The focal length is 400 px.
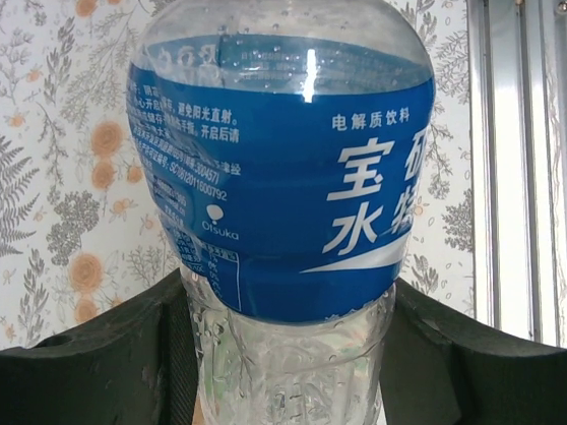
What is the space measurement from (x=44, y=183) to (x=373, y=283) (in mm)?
472

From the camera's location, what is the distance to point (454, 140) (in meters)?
0.351

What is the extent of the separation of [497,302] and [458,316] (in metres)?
0.277

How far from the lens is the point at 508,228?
0.330m

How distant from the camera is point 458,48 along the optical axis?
0.363 meters

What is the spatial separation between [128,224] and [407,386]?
1.238ft

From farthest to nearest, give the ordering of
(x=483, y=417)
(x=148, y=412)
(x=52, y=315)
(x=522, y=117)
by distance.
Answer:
(x=52, y=315)
(x=522, y=117)
(x=148, y=412)
(x=483, y=417)

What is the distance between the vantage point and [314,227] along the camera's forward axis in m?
0.067

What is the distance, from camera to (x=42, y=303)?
42.5 cm

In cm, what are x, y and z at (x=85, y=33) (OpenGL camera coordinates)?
(-23.4, 21.2, -46.9)

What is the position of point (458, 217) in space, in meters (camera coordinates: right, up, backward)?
(0.151, -0.004, -0.341)

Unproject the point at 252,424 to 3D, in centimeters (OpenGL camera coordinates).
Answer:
(-0.9, -6.0, -11.1)

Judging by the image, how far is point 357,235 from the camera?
0.232 feet

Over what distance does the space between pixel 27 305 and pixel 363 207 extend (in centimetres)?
47.6

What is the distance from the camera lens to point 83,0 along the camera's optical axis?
1.568 ft

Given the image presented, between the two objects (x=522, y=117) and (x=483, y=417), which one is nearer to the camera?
(x=483, y=417)

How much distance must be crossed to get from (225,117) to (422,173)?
321mm

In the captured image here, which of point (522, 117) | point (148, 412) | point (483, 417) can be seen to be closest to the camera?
point (483, 417)

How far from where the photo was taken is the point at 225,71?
0.062 m

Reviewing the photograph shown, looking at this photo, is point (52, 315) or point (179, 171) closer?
point (179, 171)

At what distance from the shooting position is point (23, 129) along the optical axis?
0.469 m

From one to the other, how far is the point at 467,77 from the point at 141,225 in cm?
34.5
